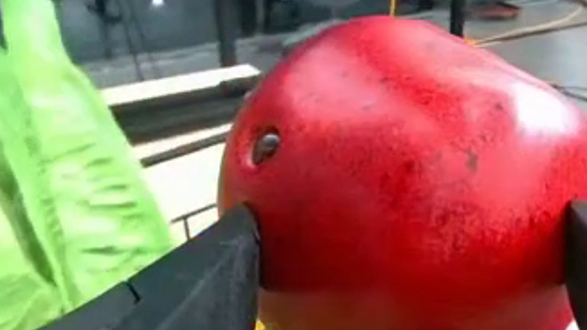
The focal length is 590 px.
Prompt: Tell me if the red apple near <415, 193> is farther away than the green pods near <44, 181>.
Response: No

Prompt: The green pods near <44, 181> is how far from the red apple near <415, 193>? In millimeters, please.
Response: Around 135 mm

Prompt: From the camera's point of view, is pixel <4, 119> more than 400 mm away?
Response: No

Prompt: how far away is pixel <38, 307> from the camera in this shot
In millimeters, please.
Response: Around 169 mm

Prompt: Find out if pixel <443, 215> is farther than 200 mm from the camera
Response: No

